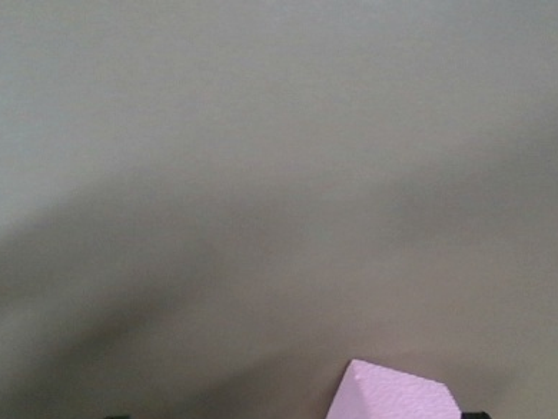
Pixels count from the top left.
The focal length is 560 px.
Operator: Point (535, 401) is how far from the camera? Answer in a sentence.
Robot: It's 31.5 centimetres away.
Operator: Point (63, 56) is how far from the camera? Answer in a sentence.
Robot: It's 25.8 centimetres away.
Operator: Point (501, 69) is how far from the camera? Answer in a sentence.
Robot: It's 26.5 centimetres away.
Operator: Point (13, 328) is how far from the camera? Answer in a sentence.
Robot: It's 29.0 centimetres away.
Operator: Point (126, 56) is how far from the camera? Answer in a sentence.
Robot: It's 25.9 centimetres away.
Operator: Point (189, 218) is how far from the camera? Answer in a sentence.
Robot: It's 27.9 centimetres away.
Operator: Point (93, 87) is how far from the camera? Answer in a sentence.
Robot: The camera is 26.2 centimetres from point (93, 87).
